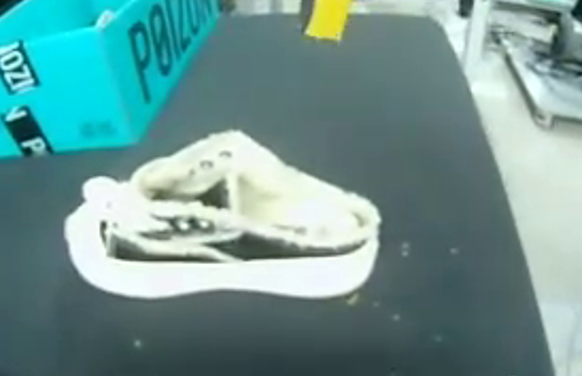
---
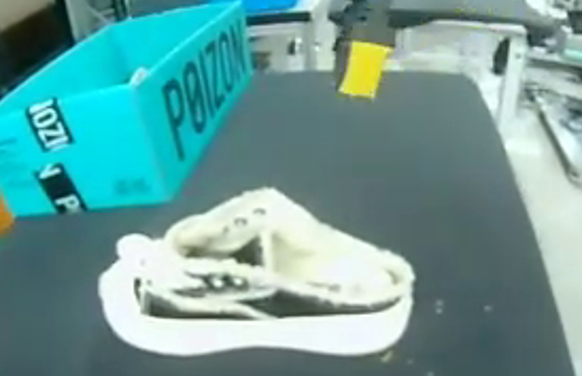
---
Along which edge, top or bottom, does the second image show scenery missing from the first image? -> top
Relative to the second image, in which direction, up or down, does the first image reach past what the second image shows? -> down
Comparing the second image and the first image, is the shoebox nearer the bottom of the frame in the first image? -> no
